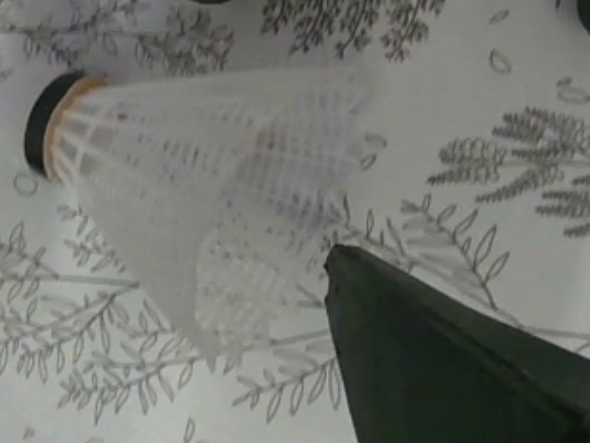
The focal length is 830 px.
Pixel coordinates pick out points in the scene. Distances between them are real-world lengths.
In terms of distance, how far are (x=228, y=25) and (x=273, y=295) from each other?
65 millimetres

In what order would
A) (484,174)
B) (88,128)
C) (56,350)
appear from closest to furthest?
1. (88,128)
2. (484,174)
3. (56,350)

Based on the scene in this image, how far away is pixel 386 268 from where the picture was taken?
0.445 feet

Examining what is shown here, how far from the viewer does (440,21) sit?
7.34 inches

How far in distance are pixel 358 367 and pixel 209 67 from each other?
0.086 m

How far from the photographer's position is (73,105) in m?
0.179

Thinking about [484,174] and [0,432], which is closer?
[484,174]

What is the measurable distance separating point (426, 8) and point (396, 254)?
5.5 centimetres

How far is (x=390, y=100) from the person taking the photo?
191 mm

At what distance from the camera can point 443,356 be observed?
0.342 ft

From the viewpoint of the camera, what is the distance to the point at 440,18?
186mm

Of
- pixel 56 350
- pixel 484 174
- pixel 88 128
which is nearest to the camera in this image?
pixel 88 128

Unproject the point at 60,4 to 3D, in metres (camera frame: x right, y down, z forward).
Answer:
(-0.057, -0.053, 0.195)

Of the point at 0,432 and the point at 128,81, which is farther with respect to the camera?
the point at 0,432

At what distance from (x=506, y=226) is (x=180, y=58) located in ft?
0.268

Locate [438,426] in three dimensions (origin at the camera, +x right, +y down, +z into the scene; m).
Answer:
(0.016, 0.024, 0.107)

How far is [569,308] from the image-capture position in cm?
19.7

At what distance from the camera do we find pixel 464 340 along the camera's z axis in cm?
10.4

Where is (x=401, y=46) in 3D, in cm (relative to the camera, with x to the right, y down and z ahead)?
(2.3, -3.9, 18.9)

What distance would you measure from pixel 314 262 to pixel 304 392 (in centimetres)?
3.2

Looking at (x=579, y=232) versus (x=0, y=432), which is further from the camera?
(x=0, y=432)

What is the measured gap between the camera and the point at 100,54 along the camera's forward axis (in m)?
0.196
